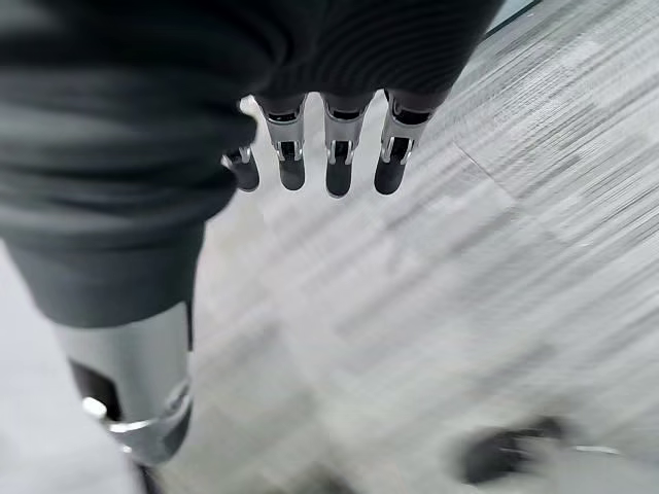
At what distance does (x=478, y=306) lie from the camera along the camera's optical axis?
589 mm

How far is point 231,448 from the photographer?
719 mm

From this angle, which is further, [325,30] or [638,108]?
[638,108]

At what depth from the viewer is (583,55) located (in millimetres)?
625

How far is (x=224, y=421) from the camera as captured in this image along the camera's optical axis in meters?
0.740

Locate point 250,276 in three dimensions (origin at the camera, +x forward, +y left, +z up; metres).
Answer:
(0.806, 0.156, -0.032)

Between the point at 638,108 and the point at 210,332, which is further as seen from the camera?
the point at 210,332

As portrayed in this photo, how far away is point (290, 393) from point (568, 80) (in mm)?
833

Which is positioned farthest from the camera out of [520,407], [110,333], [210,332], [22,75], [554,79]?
[210,332]

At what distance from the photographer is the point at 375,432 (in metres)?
0.610

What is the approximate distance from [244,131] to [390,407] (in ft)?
2.087

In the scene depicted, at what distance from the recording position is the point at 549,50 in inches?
25.63

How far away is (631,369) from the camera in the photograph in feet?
1.592

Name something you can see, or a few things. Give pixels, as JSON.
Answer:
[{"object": "striped grey floor", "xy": [495, 257]}]

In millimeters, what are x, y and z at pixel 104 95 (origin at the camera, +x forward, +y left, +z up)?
(44, 28, 23)

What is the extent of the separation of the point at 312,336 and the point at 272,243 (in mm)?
251

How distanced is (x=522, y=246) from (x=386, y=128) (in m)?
0.553

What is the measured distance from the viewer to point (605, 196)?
0.555 m
